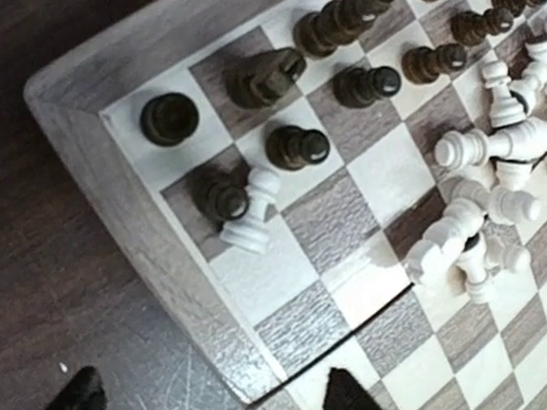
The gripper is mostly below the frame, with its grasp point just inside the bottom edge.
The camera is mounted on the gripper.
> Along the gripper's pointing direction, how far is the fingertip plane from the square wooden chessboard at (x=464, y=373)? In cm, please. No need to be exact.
6 cm.
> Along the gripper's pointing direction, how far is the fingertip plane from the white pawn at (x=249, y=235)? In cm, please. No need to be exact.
7 cm.
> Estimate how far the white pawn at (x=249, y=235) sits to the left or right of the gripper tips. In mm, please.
12 mm to the right.
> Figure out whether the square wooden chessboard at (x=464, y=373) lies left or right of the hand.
Right.
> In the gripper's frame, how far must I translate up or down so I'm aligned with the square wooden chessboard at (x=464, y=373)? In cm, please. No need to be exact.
9 cm down.
